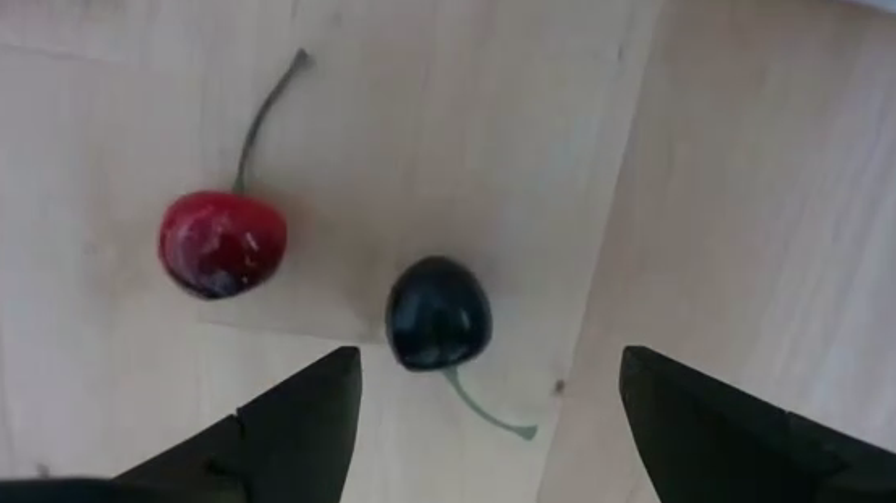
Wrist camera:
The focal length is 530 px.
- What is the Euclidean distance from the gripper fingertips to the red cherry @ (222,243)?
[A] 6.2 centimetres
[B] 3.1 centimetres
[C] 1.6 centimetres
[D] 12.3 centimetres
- A
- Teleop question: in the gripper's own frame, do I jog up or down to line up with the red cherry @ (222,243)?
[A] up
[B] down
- A
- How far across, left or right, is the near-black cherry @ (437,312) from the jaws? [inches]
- 0.5 inches to the left
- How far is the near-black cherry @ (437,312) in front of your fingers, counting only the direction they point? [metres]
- 0.005 metres
